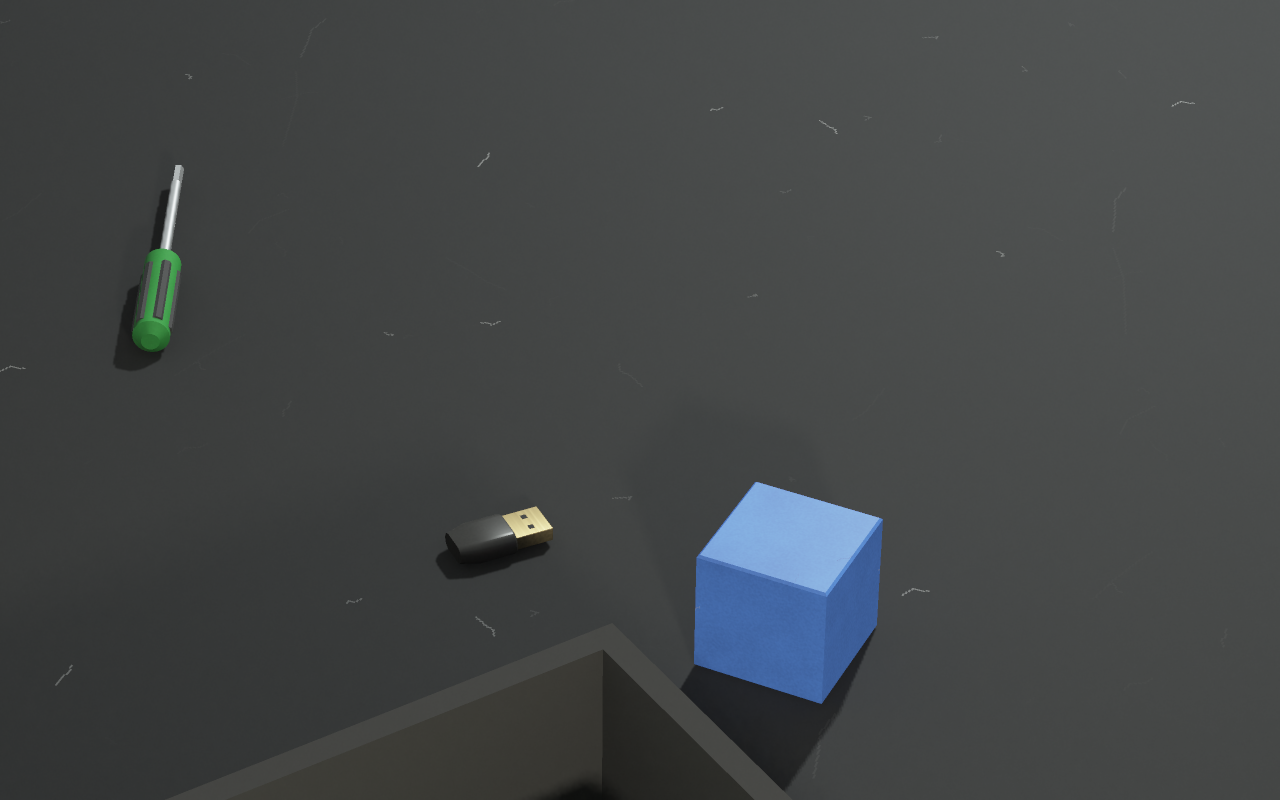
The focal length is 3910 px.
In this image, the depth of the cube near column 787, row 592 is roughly 1.078 m.
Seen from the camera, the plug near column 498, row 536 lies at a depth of 1.145 m.
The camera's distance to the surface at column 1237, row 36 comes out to 1.403 m.
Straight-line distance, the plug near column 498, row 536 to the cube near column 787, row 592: 0.107 m.
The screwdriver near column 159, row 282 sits 1.244 m from the camera.
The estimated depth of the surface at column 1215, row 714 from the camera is 1.094 m.
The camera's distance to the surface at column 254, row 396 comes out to 1.214 m.
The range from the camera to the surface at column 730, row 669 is 1.103 m.
